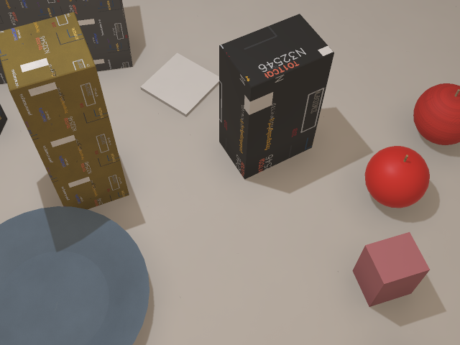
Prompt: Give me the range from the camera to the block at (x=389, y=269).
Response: 55.1 centimetres or so.

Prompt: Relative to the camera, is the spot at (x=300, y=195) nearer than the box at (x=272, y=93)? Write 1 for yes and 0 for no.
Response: 0

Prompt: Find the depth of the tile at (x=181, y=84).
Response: 74.6 centimetres, roughly.

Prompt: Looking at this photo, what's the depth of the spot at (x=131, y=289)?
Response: It's 58.7 centimetres away.

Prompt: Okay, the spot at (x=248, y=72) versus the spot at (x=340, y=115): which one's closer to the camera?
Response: The spot at (x=248, y=72), I think.

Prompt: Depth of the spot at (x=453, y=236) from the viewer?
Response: I'd say 64.2 centimetres.

